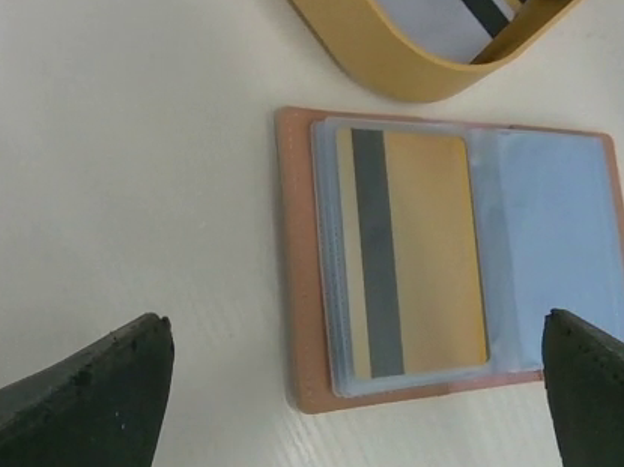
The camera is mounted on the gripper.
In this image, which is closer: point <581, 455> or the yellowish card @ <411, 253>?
point <581, 455>
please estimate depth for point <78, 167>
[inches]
About 8.0 inches from the camera.
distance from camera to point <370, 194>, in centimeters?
Roughly 22.9 centimeters.
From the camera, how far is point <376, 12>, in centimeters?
20.2 centimeters from the camera.
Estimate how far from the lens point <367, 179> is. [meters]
Around 0.229 meters.
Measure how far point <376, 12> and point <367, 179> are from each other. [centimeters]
Around 5.7 centimeters.
